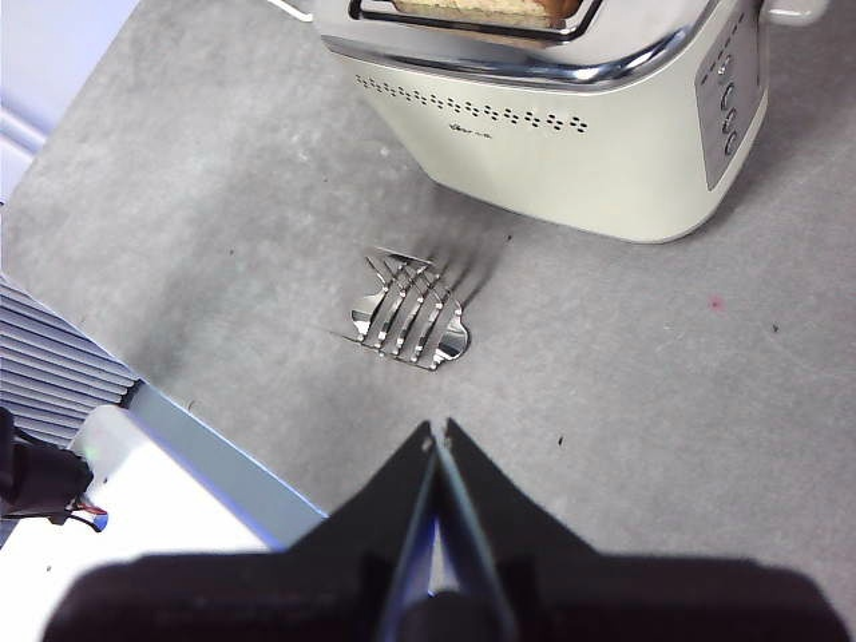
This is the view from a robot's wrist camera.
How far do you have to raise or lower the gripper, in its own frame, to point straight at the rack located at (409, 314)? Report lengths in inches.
The up/down move of the end effector in its own frame that lines it up with the rack located at (409, 314) is 4.0 in down.
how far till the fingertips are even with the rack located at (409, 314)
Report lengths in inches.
The approach depth from the fingertips to the rack located at (409, 314) is about 13.9 in.
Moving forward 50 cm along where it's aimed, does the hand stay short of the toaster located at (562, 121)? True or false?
False
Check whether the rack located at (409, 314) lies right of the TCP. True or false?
False
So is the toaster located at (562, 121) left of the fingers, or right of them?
With respect to the fingers, the toaster located at (562, 121) is located on the right.
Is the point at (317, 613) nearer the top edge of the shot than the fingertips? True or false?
False.
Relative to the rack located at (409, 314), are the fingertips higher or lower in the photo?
The fingertips are lower in the photo.
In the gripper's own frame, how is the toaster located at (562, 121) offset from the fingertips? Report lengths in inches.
The fingertips will meet the toaster located at (562, 121) after a gripper-frame move of 2.5 in right, 2.2 in up and 8.7 in forward.
